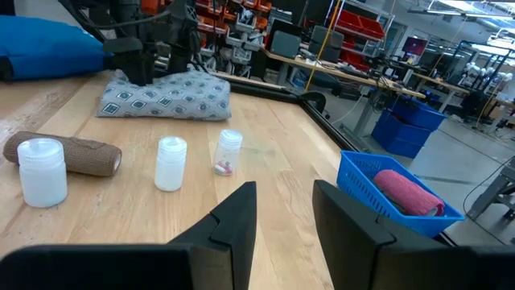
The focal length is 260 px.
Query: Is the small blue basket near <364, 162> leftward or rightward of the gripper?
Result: right
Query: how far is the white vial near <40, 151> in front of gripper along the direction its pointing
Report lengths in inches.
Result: 4.7
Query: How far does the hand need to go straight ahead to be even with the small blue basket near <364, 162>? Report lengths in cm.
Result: 31.0
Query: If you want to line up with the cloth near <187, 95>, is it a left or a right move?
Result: left
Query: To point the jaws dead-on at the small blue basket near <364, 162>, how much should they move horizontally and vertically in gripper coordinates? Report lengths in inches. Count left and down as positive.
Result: [-6.7, 5.0]
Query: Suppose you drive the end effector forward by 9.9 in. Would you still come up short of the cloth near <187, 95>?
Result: Yes
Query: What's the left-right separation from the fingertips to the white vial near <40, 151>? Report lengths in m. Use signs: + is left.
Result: 0.210
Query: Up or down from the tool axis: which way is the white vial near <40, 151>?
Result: down
